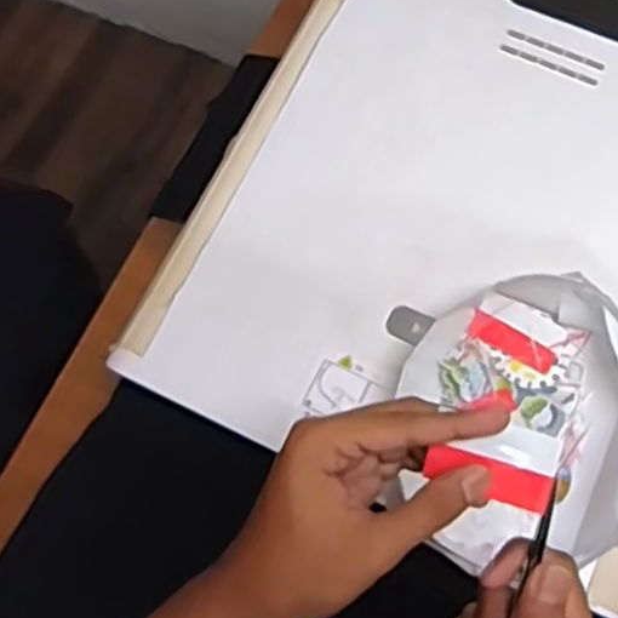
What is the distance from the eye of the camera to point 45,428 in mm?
803

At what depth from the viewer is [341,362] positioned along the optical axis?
0.618 metres

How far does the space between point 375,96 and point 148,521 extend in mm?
384

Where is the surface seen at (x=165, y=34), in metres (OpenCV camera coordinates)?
(-0.324, -0.622, 1.932)

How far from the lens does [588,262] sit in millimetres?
606

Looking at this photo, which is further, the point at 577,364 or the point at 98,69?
the point at 98,69

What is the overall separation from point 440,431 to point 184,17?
1704 millimetres

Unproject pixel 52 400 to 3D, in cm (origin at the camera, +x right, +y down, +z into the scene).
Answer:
(-23.0, 8.1, 80.5)

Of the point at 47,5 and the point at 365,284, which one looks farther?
the point at 47,5

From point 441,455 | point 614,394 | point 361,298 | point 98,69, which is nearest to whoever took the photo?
point 441,455

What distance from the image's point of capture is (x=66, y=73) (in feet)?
6.230

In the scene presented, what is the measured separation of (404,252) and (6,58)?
1568 millimetres

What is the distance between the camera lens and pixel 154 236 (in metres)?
0.828

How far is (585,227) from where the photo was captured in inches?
24.15

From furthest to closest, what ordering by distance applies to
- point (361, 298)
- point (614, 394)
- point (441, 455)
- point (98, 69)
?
point (98, 69) → point (361, 298) → point (614, 394) → point (441, 455)

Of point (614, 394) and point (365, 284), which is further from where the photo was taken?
point (365, 284)

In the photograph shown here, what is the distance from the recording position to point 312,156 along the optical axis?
0.661m

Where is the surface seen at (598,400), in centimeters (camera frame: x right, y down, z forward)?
(19.8, 6.3, 57.6)

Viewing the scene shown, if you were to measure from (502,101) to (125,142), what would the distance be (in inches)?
51.48

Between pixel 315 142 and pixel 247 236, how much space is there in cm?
9.1

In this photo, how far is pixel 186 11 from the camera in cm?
190.4

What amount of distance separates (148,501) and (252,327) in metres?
0.179

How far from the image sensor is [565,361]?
0.588m
